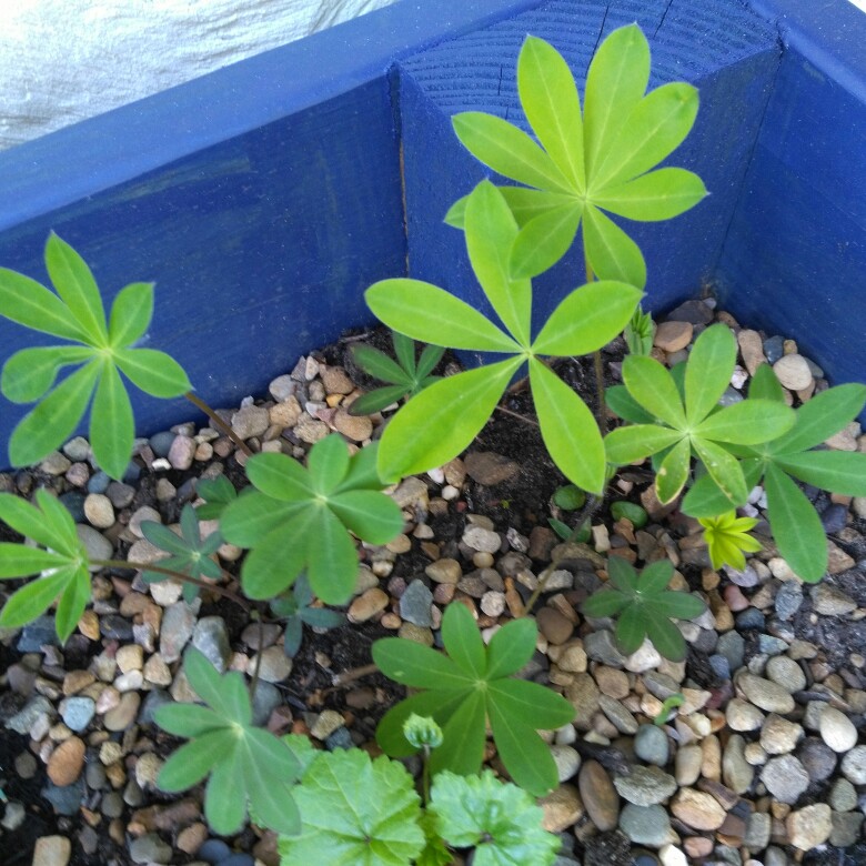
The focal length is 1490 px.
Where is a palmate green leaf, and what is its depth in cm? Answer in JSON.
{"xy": [228, 753], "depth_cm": 40.1}
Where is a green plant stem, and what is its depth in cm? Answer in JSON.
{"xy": [175, 576], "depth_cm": 44.3}
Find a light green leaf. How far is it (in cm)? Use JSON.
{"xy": [495, 259], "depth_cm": 39.7}
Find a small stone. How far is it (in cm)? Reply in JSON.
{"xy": [645, 786], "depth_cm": 45.4}
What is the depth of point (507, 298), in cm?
39.9
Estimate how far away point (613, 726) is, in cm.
46.8
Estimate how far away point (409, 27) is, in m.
0.486
